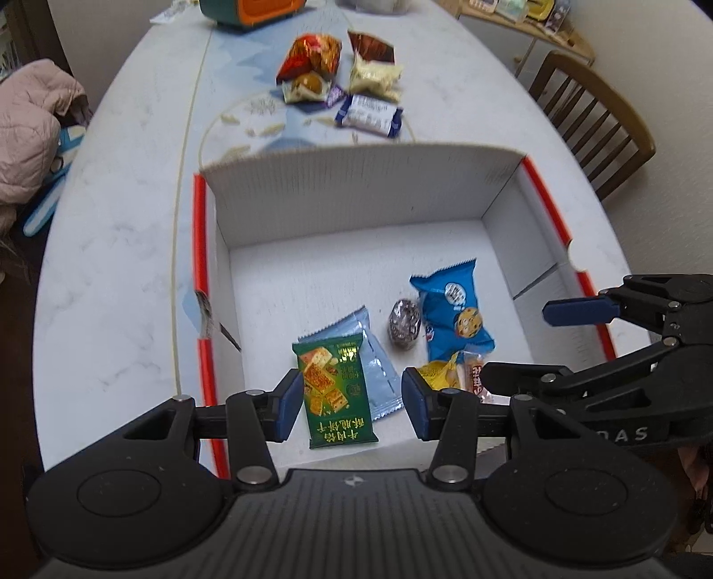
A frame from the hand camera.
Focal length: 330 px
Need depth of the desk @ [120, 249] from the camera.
Looks like 288 millimeters.
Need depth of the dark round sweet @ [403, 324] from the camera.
Looks like 265 millimeters.
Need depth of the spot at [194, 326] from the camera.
Looks like 273 millimeters.
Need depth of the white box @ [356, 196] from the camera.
Looks like 279 millimeters.
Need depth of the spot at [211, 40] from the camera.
Looks like 462 millimeters.
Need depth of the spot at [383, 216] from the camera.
Looks like 314 millimeters.
